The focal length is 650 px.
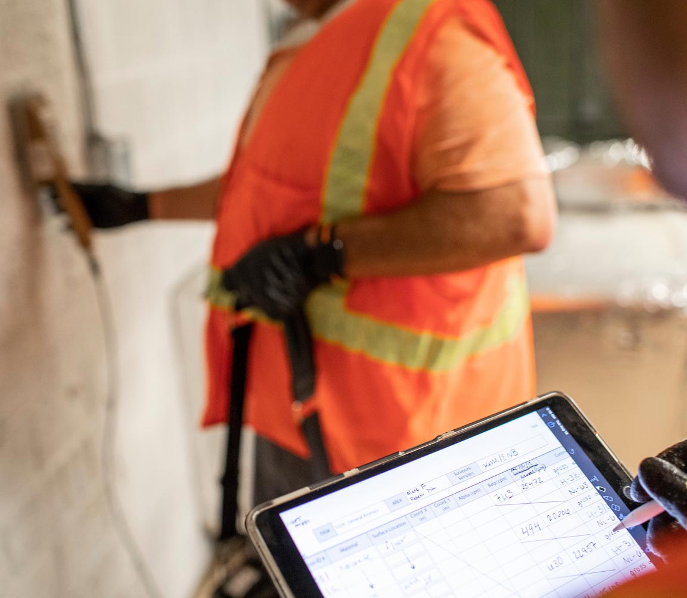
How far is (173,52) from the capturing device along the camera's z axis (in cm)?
150

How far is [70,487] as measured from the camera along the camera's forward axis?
1124 millimetres

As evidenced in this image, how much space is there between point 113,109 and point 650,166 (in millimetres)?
1152

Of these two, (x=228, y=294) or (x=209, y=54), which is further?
(x=209, y=54)

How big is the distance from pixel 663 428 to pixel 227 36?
154 centimetres

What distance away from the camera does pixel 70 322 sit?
1105 mm

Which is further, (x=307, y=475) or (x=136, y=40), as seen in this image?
(x=136, y=40)

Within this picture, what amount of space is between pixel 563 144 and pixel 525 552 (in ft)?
7.57

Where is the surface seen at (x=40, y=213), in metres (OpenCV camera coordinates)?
(-0.47, -0.13, 1.02)

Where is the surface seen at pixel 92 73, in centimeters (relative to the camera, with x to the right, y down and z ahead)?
(-44, -39, 114)

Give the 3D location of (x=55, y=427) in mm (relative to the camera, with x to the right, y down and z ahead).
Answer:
(-473, 211, 1072)

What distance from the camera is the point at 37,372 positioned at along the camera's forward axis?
3.34 ft

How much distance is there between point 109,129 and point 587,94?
1.97 meters

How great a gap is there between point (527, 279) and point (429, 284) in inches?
33.7

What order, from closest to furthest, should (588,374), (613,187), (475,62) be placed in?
(475,62), (588,374), (613,187)

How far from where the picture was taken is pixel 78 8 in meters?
1.10

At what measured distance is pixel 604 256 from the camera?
5.78 ft

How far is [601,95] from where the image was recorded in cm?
251

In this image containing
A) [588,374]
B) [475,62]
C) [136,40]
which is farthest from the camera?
[588,374]

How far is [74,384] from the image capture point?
1.12m

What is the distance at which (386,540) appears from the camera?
45cm

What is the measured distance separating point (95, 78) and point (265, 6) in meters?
1.24

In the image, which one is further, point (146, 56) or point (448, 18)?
point (146, 56)
